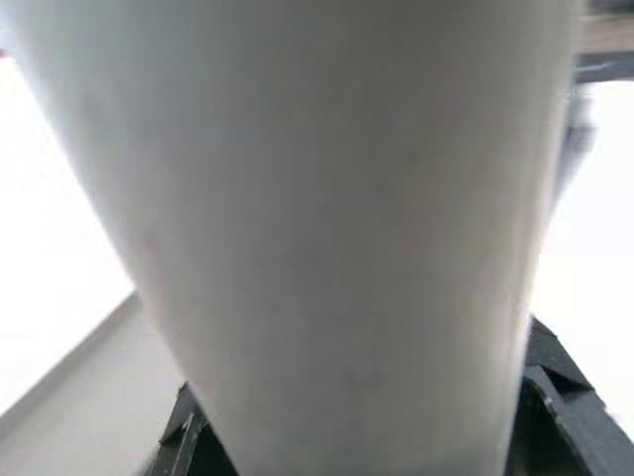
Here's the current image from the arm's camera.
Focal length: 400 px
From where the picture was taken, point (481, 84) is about 4.3 cm away.
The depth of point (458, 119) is 4.3 cm.
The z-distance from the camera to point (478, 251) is 4.8 cm.
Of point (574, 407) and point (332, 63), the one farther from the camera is point (574, 407).
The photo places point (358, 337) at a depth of 5.1 cm.
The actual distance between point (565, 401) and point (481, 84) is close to 5.0 cm.
